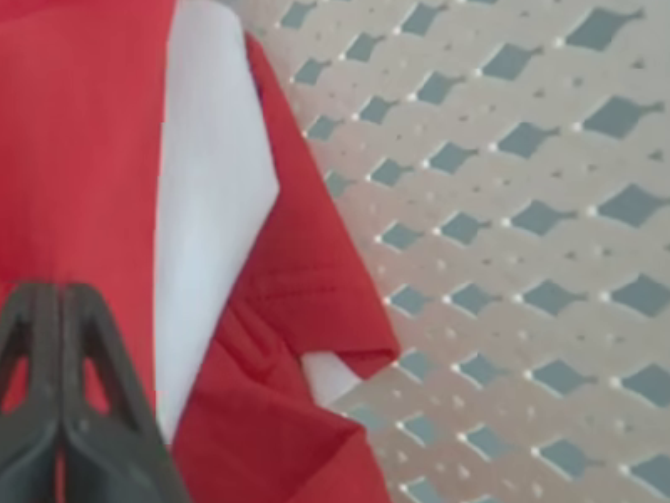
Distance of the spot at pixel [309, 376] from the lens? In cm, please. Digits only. 15.4
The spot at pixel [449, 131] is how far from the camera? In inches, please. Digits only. 5.5
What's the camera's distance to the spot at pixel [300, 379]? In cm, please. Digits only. 15.4
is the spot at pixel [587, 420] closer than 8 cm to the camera No
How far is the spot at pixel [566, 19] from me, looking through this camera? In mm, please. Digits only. 123
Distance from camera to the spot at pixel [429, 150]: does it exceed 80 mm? Yes
